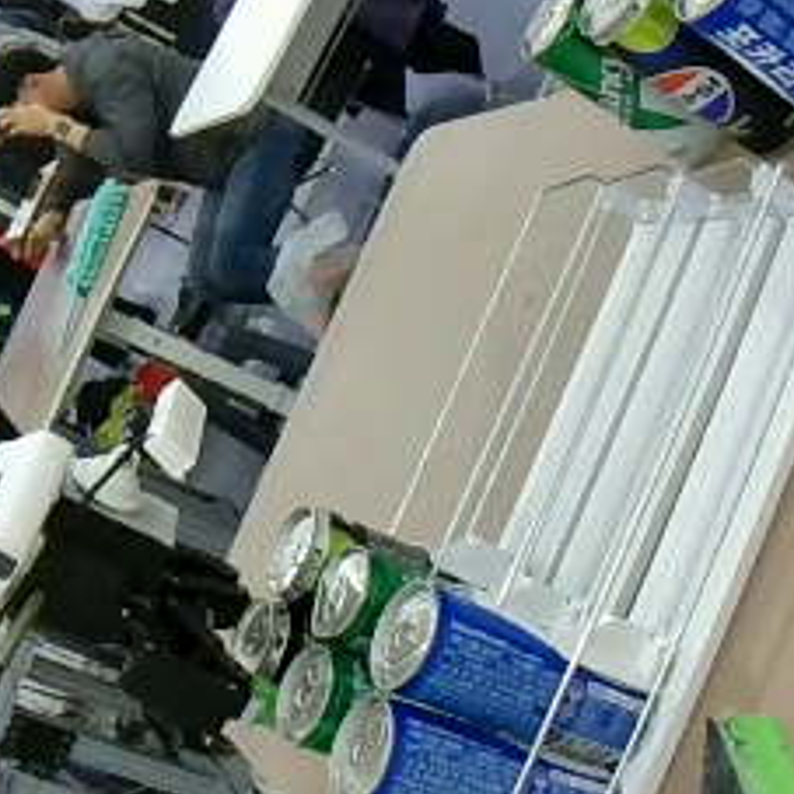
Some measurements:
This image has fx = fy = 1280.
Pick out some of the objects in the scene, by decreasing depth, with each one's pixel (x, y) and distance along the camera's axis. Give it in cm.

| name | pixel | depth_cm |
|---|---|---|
| white plastic bag | [295, 285] | 245.1 |
| green can | [264, 638] | 67.5 |
| green can | [355, 589] | 62.0 |
| green can | [320, 687] | 61.1 |
| blue can | [438, 648] | 54.0 |

